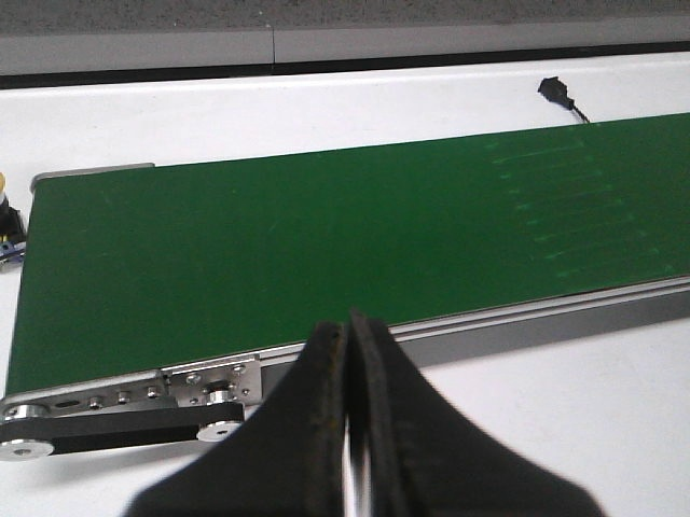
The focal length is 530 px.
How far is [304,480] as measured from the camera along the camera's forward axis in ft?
0.204

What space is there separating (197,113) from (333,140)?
133 millimetres

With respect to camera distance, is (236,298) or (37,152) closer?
(236,298)

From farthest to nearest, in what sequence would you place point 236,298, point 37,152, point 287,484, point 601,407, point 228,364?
point 37,152
point 601,407
point 236,298
point 228,364
point 287,484

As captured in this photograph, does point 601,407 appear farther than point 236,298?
Yes

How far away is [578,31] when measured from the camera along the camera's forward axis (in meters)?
0.595

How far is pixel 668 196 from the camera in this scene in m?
0.390

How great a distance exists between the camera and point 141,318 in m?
0.302

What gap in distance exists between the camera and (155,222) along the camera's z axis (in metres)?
0.343

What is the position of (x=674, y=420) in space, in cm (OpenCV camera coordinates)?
(22.2, 12.6, 36.0)

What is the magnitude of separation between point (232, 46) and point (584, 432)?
0.452 metres

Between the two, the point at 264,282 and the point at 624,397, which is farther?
the point at 624,397

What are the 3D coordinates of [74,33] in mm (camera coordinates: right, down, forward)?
(-244, -181, 480)

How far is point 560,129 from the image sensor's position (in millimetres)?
427

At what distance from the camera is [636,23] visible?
23.61 inches

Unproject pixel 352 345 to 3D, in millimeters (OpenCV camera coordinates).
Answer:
(1, 23, 111)

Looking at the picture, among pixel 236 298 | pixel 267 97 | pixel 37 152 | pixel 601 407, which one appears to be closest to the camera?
pixel 236 298

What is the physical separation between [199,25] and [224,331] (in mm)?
323

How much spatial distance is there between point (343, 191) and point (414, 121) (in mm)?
186

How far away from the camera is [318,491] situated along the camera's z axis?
6.1cm

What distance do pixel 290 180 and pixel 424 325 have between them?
0.456ft

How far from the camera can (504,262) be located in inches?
13.57

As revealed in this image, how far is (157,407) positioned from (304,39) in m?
0.378
